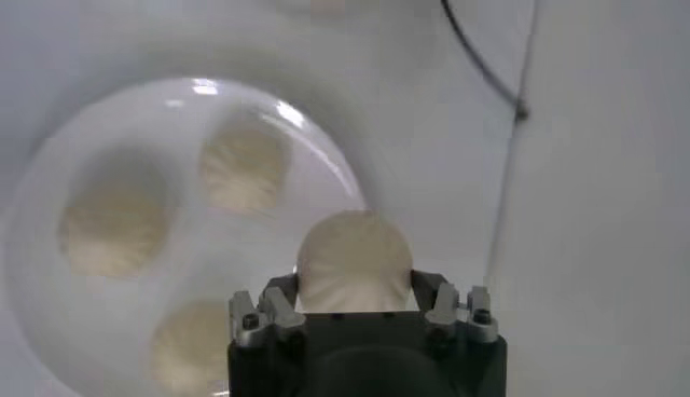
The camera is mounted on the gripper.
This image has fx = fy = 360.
Which of the surface at [638, 237] and the bun located at [355, 262] is the camera farther from? Tell me briefly.
The surface at [638, 237], by depth.
Give the 3D distance separating the surface at [233, 370] and the bun located at [355, 262]. Report lengths in millimetres. Tell me briefly.
112 mm
Find the depth of the surface at [110, 31]. Report lengths in millimetres. Tell me briefly.
Around 318 mm.
How far off is the surface at [491, 282] from whoever took this picture, in millimetres? Tell me briefly.
Approximately 453 mm.
Check whether the distance from the camera to the surface at [479, 230] exceeds 800 mm. (yes/no)
No
Which is at less depth: the surface at [544, 105] or the surface at [233, 370]? Tell me briefly.
The surface at [233, 370], by the look of it.
how far away is the surface at [30, 304] from the camera in this shot
Report lengths in millimetres. Answer in a sentence.
That's 298 mm.
dist the surface at [110, 31] to the surface at [30, 304], in millimetres? Answer in a sentence.
That's roughly 248 mm.
